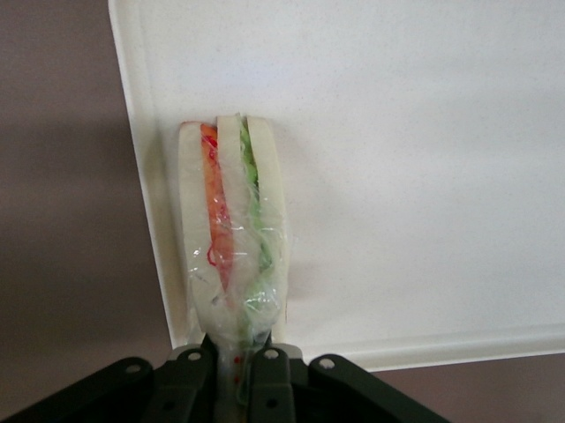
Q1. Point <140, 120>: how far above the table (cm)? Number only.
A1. 0.0

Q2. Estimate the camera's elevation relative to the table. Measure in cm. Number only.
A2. 20.3

